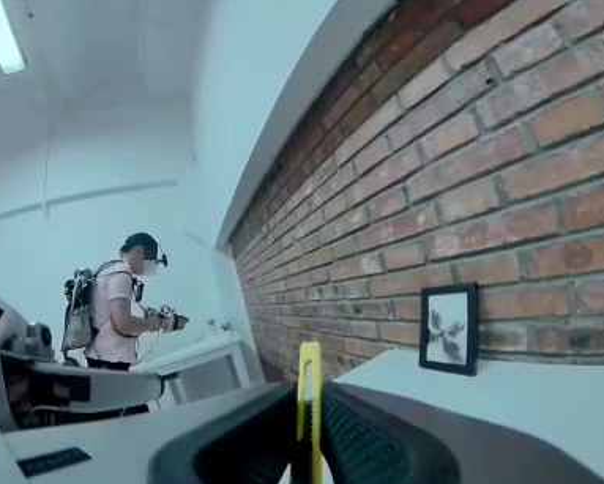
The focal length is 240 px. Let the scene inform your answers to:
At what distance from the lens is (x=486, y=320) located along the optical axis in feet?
1.054

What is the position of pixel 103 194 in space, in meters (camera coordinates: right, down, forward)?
(-1.758, -0.459, 1.789)

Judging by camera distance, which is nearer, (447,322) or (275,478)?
(275,478)

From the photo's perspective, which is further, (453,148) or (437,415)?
(453,148)

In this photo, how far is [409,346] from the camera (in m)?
0.475

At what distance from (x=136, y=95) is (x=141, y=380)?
300.0cm

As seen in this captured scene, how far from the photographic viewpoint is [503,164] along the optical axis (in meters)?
0.281

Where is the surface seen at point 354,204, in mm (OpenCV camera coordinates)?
(131, -98, 596)

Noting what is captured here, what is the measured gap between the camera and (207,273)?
6.530 ft

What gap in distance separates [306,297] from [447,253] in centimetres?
60.3

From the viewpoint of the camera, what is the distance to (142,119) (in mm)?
2083

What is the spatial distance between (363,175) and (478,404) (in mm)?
507

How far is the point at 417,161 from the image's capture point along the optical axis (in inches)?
16.46

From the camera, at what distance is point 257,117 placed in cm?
70.6

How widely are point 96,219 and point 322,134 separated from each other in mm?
2110

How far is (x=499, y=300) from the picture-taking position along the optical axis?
0.990ft

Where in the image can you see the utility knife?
[306,478]

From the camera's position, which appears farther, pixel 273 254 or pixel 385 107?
pixel 273 254
